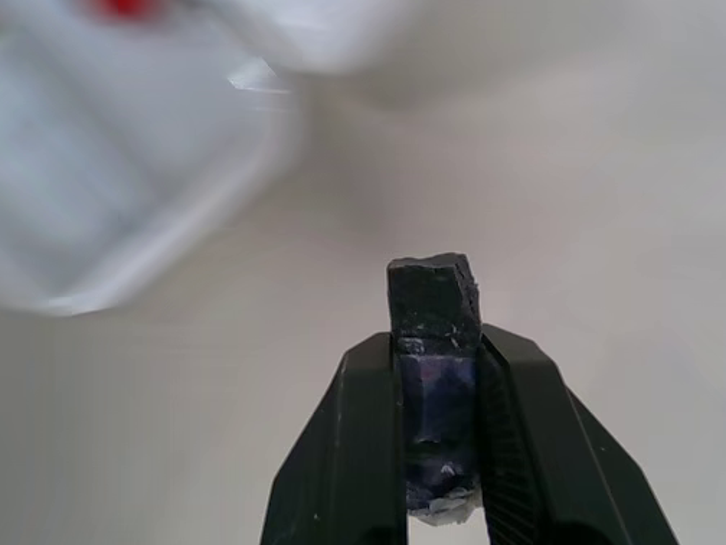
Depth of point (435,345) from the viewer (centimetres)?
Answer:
8.3 centimetres
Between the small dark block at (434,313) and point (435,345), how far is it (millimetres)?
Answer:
5 millimetres
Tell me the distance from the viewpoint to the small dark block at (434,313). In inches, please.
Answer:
3.4 inches
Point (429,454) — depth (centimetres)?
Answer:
8.1 centimetres
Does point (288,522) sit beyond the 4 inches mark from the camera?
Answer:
no
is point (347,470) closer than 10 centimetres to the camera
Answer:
yes
